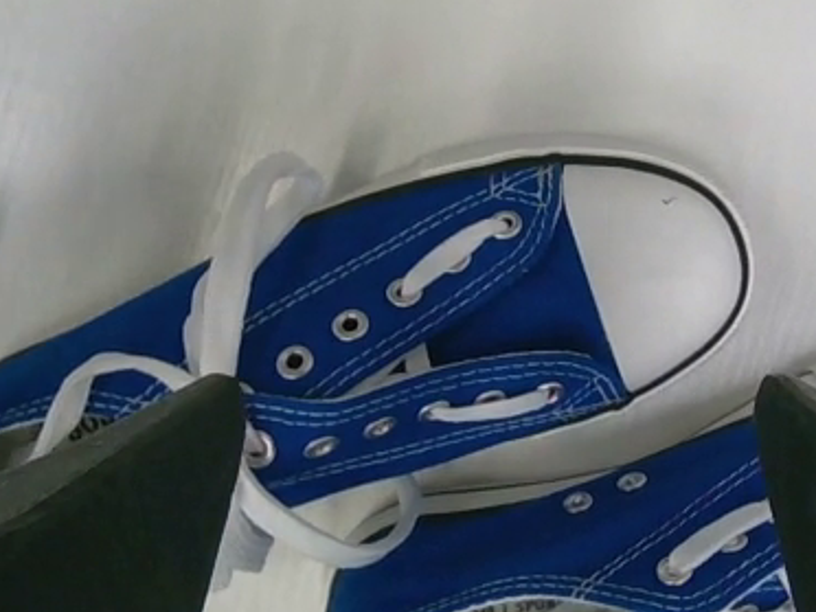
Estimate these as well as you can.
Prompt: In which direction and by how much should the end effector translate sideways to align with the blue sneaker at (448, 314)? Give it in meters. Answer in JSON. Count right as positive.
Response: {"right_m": -0.015}

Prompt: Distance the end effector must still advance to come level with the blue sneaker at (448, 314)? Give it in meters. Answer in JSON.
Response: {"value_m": 0.064}

